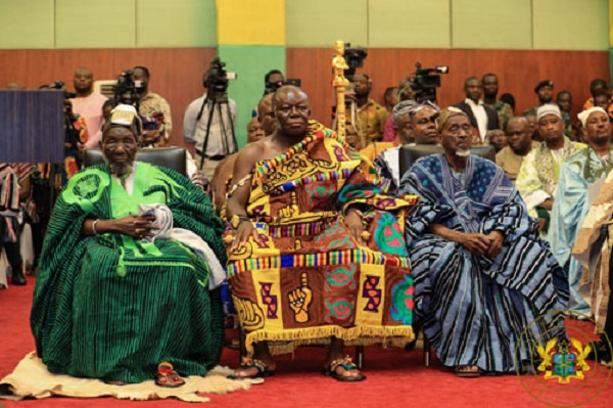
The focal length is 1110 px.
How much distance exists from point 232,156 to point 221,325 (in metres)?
2.09

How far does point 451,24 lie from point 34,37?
5.02 metres

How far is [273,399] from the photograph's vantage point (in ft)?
16.1

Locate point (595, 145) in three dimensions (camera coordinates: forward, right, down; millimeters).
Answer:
(7375, 1914, -386)

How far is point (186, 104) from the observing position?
13211mm

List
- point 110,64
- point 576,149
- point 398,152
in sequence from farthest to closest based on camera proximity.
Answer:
1. point 110,64
2. point 576,149
3. point 398,152

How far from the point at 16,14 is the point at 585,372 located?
954cm

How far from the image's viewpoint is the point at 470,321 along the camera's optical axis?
5.60m

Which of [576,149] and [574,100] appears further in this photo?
[574,100]

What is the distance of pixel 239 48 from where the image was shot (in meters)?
12.4

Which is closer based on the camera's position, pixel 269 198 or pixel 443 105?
pixel 269 198

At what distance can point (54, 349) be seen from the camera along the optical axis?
533 centimetres

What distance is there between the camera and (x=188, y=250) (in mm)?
5535

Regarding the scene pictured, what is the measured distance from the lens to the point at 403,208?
5832mm

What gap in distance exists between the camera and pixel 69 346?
5348 mm

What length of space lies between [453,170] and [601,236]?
0.96m

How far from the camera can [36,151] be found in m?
3.67

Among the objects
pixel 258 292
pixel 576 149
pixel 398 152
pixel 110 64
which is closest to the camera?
pixel 258 292

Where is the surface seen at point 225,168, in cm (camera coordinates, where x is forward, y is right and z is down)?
(751, -55, -24)

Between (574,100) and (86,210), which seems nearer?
(86,210)

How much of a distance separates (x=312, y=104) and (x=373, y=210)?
7.68 m

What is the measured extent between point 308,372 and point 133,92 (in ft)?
12.6

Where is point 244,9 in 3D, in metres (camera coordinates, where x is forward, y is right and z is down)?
(12.39, -0.69, -2.16)
